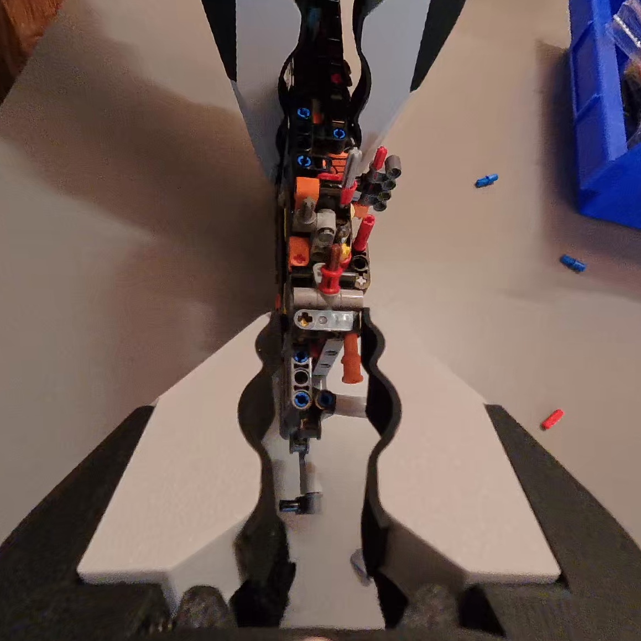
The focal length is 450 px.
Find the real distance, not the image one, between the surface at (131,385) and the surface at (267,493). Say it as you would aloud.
One hundred eighty millimetres
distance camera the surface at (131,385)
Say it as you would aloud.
Two hundred twenty-eight millimetres
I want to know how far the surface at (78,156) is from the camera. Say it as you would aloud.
Two hundred eighty-four millimetres
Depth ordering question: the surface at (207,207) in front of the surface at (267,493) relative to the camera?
No
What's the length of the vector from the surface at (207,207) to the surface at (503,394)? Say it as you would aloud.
Two hundred twelve millimetres
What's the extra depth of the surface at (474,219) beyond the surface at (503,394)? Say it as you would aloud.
Fifty-four millimetres
